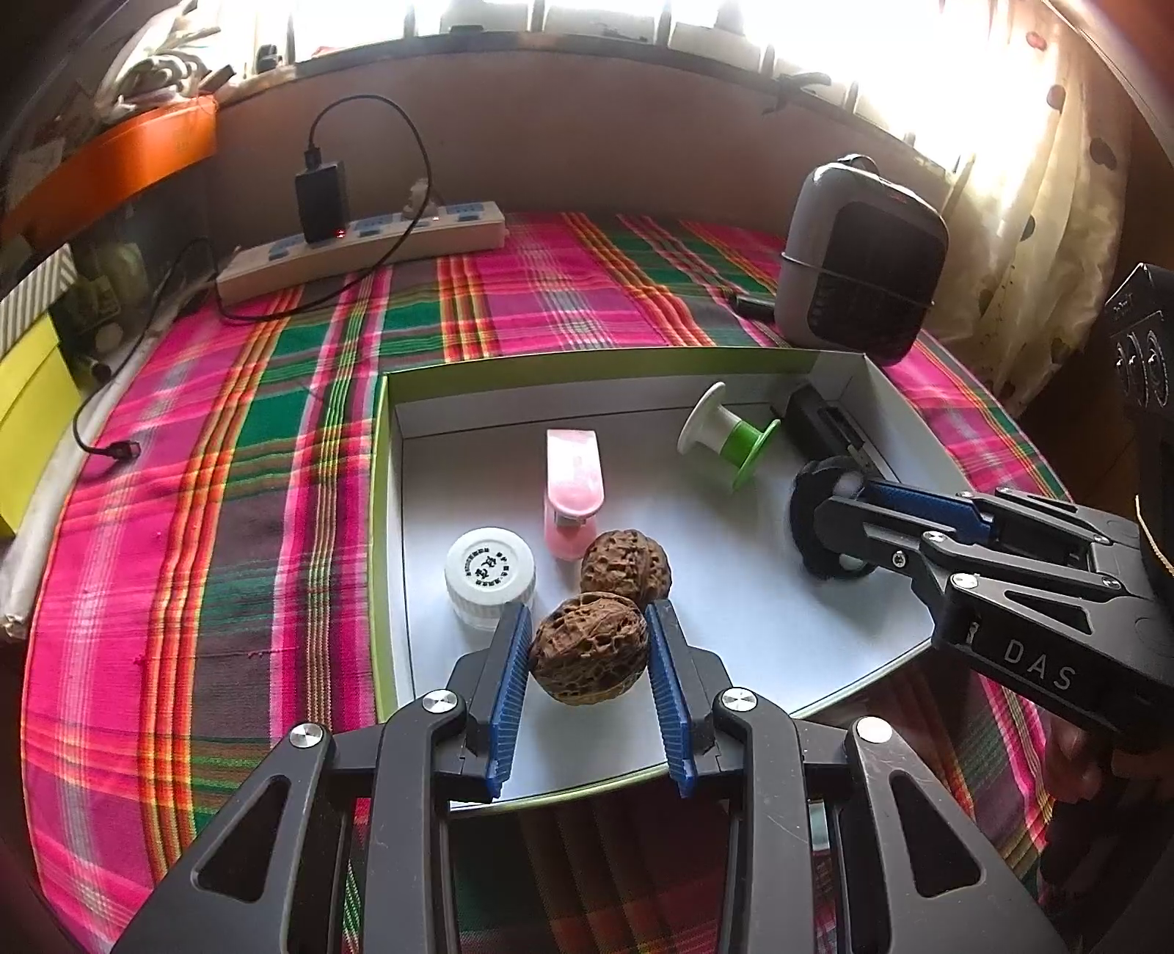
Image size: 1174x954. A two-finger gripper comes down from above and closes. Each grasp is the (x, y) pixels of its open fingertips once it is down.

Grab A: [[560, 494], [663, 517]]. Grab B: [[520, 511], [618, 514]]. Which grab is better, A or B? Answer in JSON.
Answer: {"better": "B", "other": "finger_hits_object"}

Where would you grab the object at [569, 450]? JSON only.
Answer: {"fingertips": [[514, 500], [624, 504]]}

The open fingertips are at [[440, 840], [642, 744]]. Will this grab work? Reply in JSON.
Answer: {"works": true}

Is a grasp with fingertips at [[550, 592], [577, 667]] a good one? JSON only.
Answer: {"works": false, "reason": "misses"}

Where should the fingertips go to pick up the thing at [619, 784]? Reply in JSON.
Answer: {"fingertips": [[534, 757], [558, 844]]}

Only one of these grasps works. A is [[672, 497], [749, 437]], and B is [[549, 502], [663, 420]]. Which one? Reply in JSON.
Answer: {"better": "A", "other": "slips"}

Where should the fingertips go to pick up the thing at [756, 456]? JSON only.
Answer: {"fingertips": [[675, 420], [759, 511]]}

